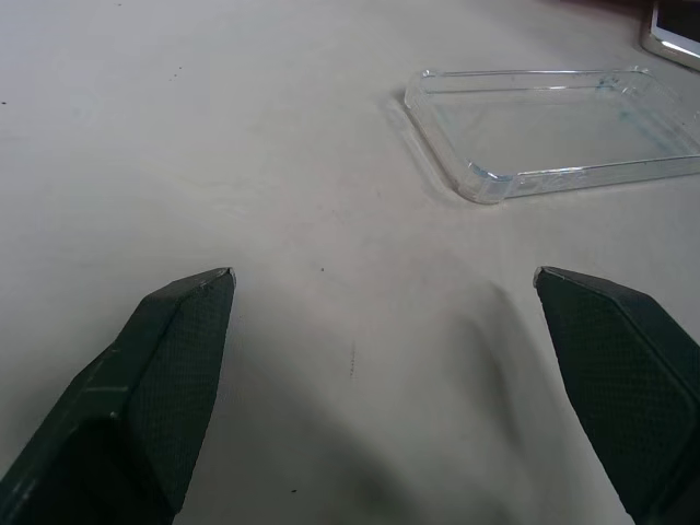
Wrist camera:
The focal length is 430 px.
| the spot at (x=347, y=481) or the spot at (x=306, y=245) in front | spot at (x=347, y=481) |
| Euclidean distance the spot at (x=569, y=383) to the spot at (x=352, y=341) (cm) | 4.7 |
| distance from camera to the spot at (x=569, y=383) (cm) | 8.5 |
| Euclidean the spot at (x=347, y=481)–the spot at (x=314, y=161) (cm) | 9.4 |
